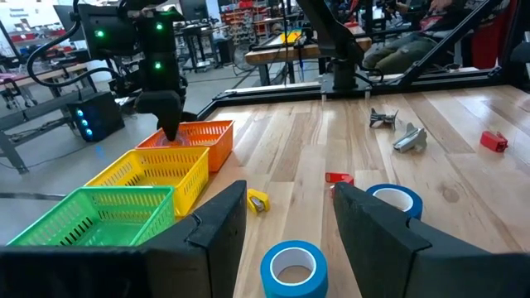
Moving the gripper left: does that take it toward the green basket at (114, 215)?
1. Yes 2. No
Answer: 1
Would a person carrying the blue roll at (295, 252) over to the green basket at (114, 215) have to move it toward the right or the left side of the photo?
1. left 2. right
Answer: 1
Up or down: which image direction moves the gripper away from the blue roll at (295, 252)?
1. up 2. down
Answer: 1
